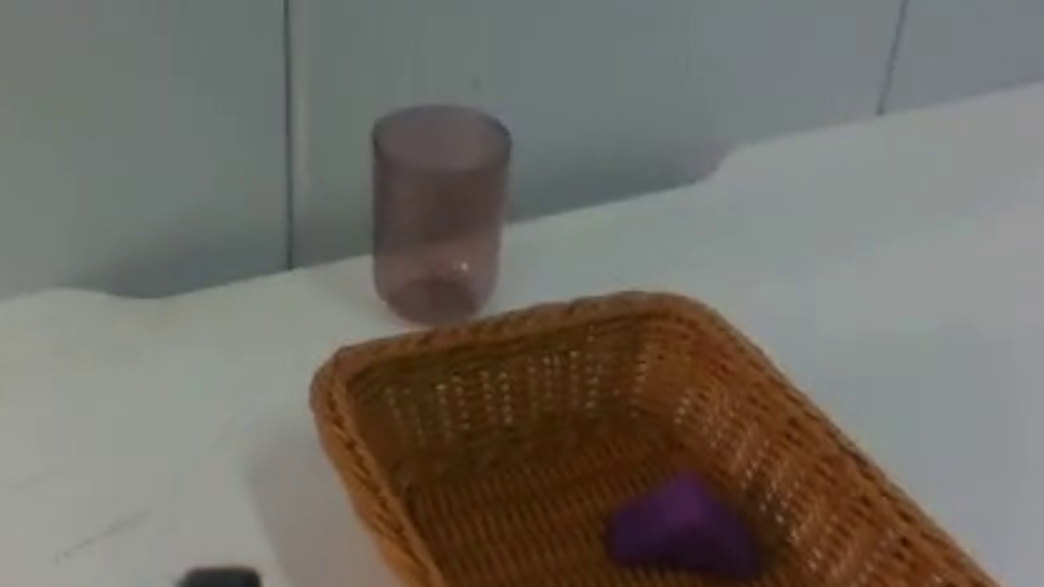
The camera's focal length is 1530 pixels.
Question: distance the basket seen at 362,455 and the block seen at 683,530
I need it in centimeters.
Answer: 13.3

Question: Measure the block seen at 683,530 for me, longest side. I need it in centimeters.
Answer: 5.7

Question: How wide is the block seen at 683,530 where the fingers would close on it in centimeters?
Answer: 4.0

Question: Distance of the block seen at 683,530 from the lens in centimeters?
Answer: 62.0

